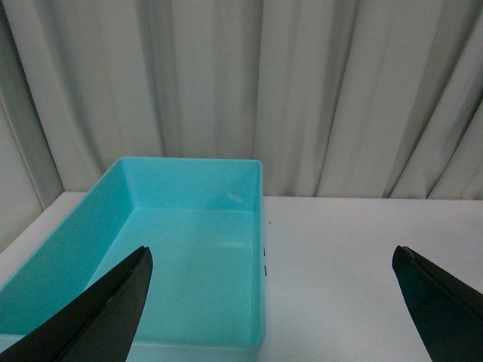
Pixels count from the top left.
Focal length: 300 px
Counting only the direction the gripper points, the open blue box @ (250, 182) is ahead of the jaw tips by 14.7 in.
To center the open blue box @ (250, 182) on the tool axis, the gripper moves 0.3 in right and 7.3 in down.
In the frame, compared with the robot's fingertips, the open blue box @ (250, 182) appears higher.
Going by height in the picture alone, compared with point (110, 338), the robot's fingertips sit higher.
